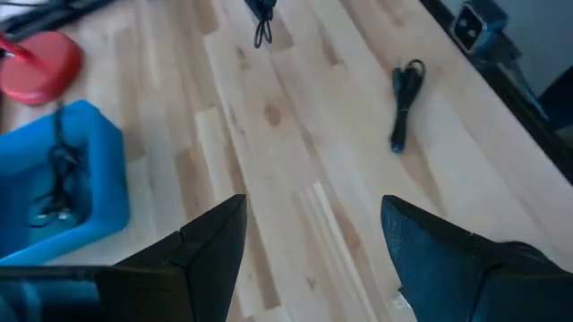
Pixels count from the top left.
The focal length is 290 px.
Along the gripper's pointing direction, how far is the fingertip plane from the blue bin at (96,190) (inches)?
Roughly 8.4 inches ahead of the tips.
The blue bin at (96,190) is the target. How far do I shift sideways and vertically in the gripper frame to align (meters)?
Move the gripper 0.240 meters to the left and 0.092 meters down.
